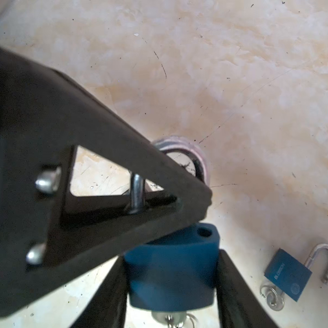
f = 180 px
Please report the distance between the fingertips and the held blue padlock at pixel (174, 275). 1.4 cm.
